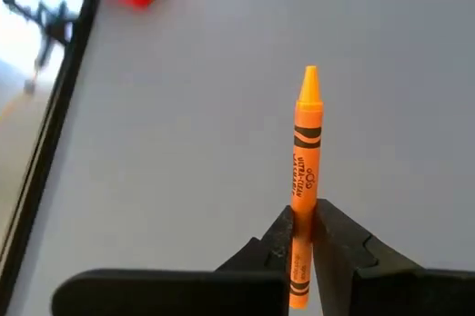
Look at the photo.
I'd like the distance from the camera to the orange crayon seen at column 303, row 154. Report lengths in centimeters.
9.3
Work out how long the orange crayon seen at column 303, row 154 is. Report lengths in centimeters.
8.7
